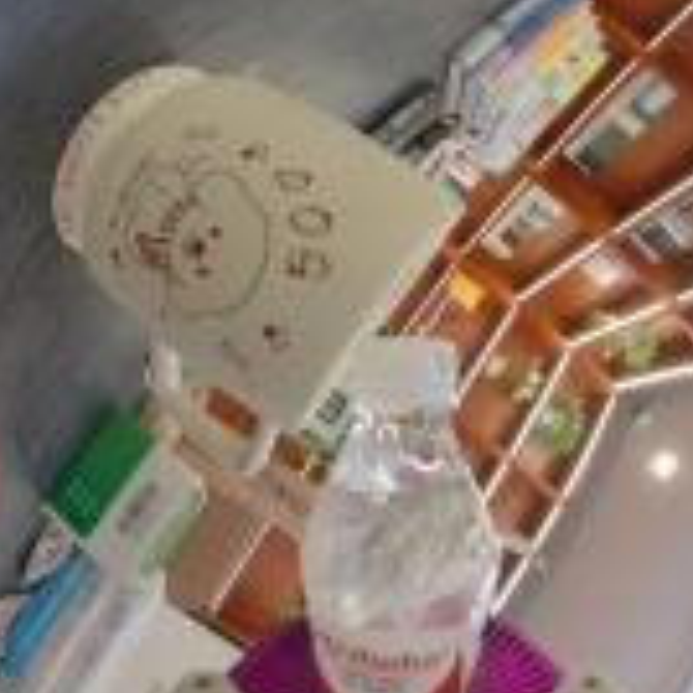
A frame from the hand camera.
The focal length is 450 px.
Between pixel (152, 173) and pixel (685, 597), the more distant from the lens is pixel (685, 597).
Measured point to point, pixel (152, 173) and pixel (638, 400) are 2.9 meters apart.
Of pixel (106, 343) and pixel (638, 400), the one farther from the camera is pixel (638, 400).
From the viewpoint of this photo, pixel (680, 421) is 1.9 meters away.
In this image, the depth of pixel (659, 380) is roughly 2.1 meters.
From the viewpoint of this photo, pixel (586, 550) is 2.0 meters away.
